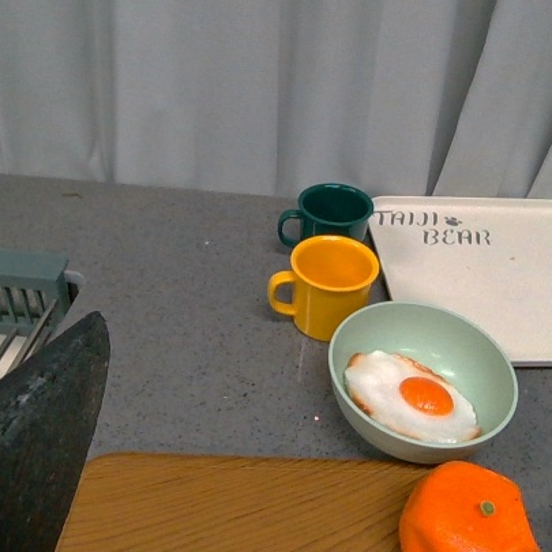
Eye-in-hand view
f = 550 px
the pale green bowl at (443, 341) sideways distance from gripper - right by 12.1 cm
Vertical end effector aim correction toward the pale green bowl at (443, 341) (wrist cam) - down
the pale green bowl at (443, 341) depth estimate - 43.8 cm
